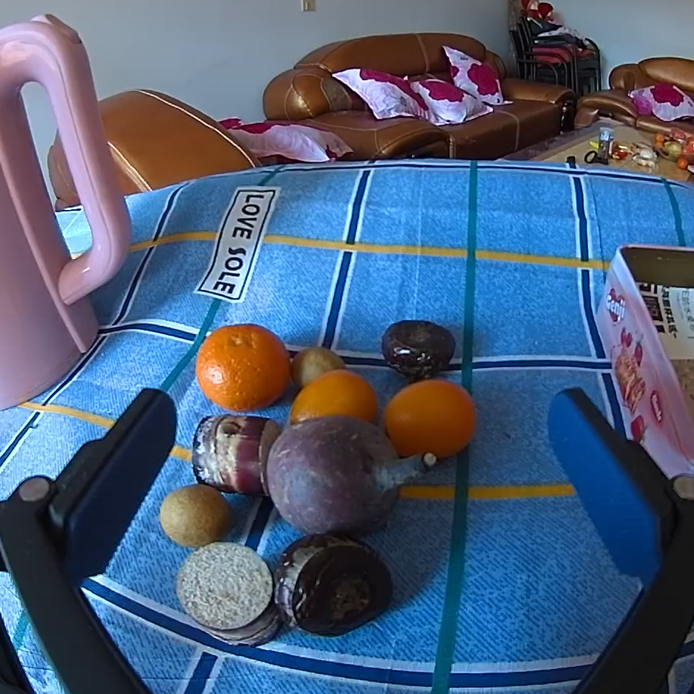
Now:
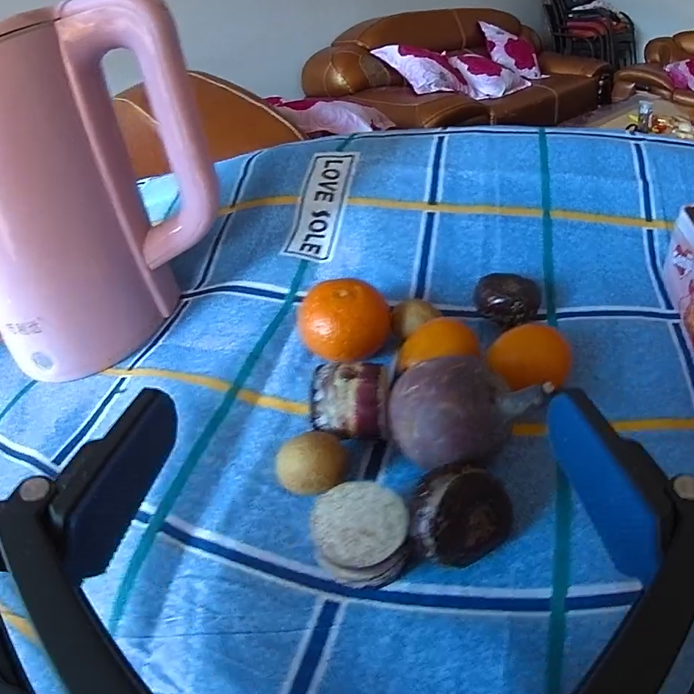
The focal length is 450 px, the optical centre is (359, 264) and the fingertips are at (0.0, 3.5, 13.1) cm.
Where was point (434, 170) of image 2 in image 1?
[355, 207]
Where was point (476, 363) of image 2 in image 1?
[359, 426]
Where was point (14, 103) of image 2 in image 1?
out of view
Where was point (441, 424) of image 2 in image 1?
[309, 492]
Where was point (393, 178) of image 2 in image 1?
[312, 215]
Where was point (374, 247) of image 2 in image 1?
[286, 288]
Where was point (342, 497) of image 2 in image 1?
[211, 557]
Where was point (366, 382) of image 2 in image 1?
[248, 438]
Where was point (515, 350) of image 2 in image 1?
[409, 409]
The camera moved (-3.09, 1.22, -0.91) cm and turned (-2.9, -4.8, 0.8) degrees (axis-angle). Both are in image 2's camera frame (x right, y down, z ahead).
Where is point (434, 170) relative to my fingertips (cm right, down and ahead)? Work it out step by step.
In image 1: (355, 207)
Lens distortion: small
Without the rotation = (355, 207) rotated by (2.9, 4.8, -0.8) degrees = (392, 183)
Parallax in x = 392 − 434 = -42 px
Pixels from centre = 392 − 359 = 33 px
Depth = (focal length × move right − pixels from centre × move ahead) ÷ parallax = (450 × (-3.09) − 33 × (-0.91)) ÷ (-42) = (-1390.5 − (-30.03)) ÷ (-42) = -1360.47 ÷ (-42) = 32.4 cm
Right of the camera ≈ 5.5 cm
Down from the camera ≈ -7.0 cm
From the fingertips = (right, down, depth) − fingertips = (5.5, -7.0, 32.4) − (0.0, 3.5, 13.1) = (5.5, -10.5, 19.3) cm
Between the fingers? no
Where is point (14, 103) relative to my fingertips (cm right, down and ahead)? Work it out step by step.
In image 1: out of view, so can't triangulate
Depth ≈ 16.6 cm
Right of the camera ≈ -17.4 cm
Down from the camera ≈ -8.1 cm
From the fingertips = (right, down, depth) − fingertips = (-17.4, -8.1, 16.6) − (0.0, 3.5, 13.1) = (-17.4, -11.6, 3.5) cm
Between the fingers? no
